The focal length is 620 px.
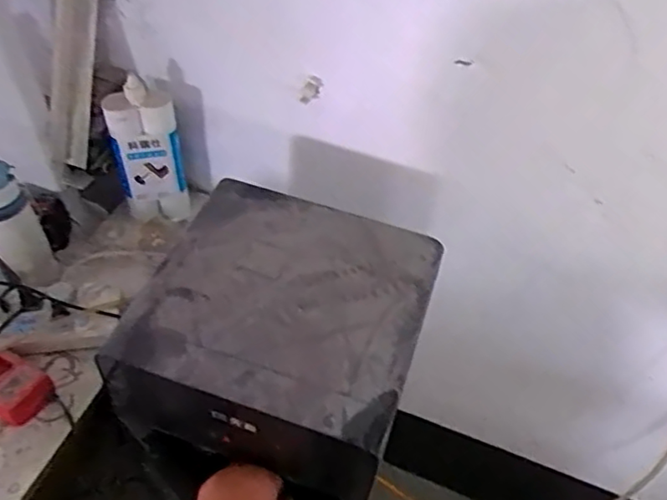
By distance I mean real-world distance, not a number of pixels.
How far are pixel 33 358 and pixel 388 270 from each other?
0.522m

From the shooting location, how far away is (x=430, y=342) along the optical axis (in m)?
1.075

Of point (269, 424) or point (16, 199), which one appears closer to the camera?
point (269, 424)

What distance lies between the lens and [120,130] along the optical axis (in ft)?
3.023

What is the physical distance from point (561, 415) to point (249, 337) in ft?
2.343

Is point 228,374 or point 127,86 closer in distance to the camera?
point 228,374

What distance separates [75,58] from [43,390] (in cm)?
46.6

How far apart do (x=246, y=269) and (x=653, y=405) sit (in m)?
0.750

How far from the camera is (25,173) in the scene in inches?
39.23

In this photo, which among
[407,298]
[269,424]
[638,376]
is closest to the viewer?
[269,424]

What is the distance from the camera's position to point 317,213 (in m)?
0.790

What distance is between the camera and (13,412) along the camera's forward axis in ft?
2.568

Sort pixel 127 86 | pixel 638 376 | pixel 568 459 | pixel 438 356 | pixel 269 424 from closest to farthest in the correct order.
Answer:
1. pixel 269 424
2. pixel 127 86
3. pixel 638 376
4. pixel 438 356
5. pixel 568 459

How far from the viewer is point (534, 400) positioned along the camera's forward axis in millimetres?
1112

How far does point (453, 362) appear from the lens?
1.100 m

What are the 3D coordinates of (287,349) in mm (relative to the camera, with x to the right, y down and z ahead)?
(-47, 103, 642)

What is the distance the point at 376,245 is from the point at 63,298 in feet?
1.513

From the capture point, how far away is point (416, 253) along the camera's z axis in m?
0.736

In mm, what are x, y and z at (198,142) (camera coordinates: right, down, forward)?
(-222, -177, 1028)

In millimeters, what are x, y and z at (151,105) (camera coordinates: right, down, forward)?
(-268, -213, 918)

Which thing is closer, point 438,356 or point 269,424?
point 269,424

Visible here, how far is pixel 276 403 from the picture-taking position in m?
0.605

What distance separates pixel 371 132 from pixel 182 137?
0.321 meters
